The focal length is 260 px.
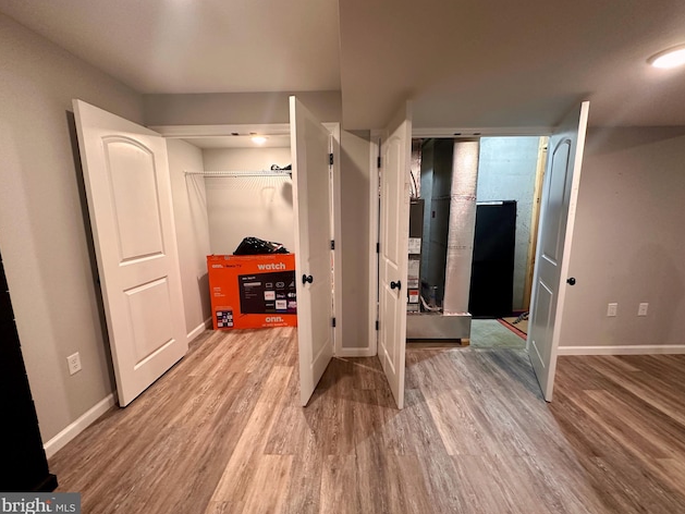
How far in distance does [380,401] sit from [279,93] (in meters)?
2.51

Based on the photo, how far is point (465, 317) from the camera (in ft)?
8.70

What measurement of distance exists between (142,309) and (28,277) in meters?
0.66

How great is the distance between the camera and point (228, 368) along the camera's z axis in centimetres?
229

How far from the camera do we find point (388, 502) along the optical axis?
1210 mm

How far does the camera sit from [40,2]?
1239 mm

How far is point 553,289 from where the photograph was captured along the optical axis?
1813mm

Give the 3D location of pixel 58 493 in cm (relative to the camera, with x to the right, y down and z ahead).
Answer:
(-136, 113, 125)

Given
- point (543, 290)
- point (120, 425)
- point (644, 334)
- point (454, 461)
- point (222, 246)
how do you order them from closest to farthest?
point (454, 461)
point (120, 425)
point (543, 290)
point (644, 334)
point (222, 246)

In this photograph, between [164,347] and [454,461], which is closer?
[454,461]

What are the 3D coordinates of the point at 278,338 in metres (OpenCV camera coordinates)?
(-0.70, 0.88, 2.85)

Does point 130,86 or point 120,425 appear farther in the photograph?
point 130,86

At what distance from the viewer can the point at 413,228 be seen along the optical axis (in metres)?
2.58

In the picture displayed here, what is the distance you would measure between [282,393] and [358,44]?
2.14 m

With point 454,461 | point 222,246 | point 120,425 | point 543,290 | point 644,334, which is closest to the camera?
point 454,461

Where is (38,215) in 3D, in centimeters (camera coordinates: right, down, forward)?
(-165, -23, 144)

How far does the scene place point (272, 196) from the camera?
3381 mm

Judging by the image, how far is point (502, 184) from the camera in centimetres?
344

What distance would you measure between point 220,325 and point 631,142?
14.1 ft

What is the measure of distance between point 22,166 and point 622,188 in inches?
162

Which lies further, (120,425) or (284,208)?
(284,208)

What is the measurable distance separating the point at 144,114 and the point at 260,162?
4.15 feet

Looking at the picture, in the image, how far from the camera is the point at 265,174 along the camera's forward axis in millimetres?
3057
